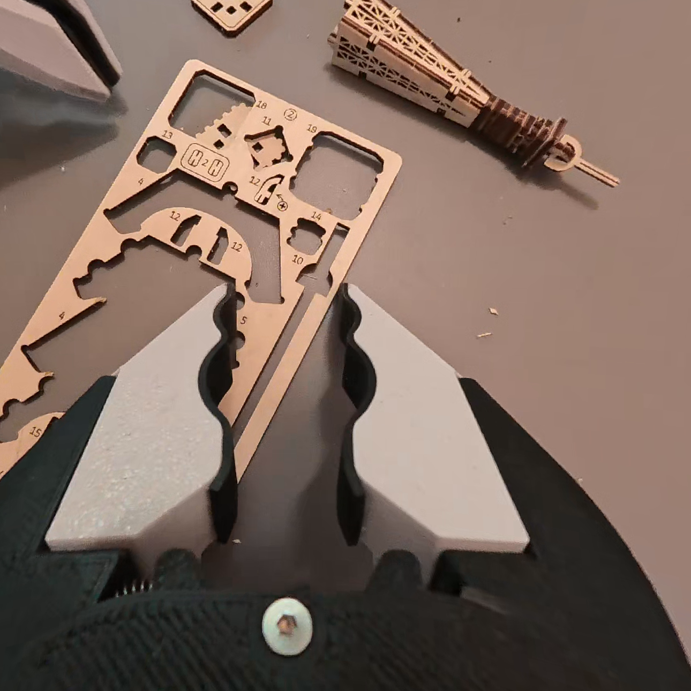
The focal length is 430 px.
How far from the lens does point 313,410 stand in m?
0.150

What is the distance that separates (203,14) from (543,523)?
20.1 cm

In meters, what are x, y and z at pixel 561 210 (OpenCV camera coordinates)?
(0.078, -0.051, 0.172)

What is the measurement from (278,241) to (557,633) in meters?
0.132

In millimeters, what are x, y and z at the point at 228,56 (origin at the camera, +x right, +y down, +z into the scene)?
(-47, -115, 161)

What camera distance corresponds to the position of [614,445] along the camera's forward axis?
0.536 ft

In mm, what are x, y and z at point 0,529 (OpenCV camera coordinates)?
(-51, 27, 58)

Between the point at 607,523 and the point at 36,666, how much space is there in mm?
78

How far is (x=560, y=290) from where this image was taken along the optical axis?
168 mm

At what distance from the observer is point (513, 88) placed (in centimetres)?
17.6

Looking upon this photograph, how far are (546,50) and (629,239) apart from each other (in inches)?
3.23

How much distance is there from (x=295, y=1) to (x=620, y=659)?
0.704 ft

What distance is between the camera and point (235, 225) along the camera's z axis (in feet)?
0.504

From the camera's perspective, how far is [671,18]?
0.188 m

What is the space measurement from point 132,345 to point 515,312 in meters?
0.138

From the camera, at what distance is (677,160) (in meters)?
0.181

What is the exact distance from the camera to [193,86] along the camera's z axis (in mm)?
157

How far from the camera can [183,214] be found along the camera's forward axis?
0.486ft
